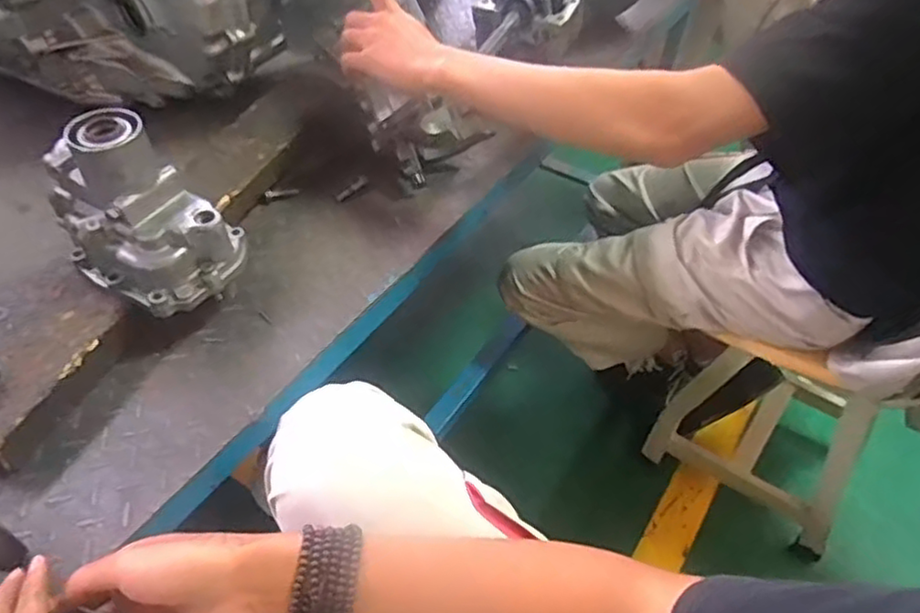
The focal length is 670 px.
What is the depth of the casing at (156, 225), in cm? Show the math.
Edges: (64, 126), (218, 297)
Real size ≈ 21.8 cm
Apparent size = √((218 - 64)² + (297 - 126)²) = 230 px
Distance from the camera = focal length · real size / apparent size = 670 · 21.8 / 230 = 63.5 cm
